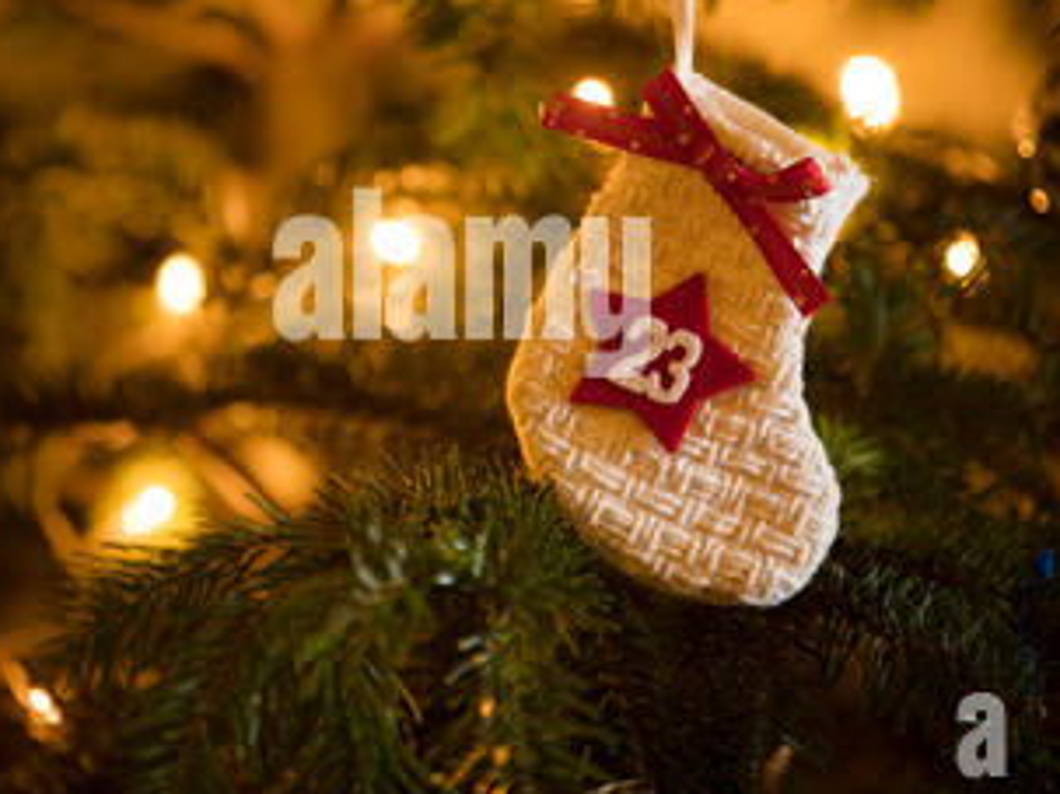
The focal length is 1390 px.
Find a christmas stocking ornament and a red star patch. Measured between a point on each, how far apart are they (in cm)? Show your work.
Christmas stocking ornament: at (690, 351), depth ≈ 28.2 cm
Red star patch: at (659, 358), depth ≈ 28.2 cm
Offset across the image ≈ 0.7 cm
Depth offset = 28.2 − 28.2 = 0.0 cm
Straight-line distance = √(offset across the image² + depth offset²) = √(0.7² + 0.0²) = 0.7 cm
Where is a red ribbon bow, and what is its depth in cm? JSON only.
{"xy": [711, 162], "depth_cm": 28.4}
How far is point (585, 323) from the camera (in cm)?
28.8
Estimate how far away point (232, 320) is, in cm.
43.8
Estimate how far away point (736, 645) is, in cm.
29.1
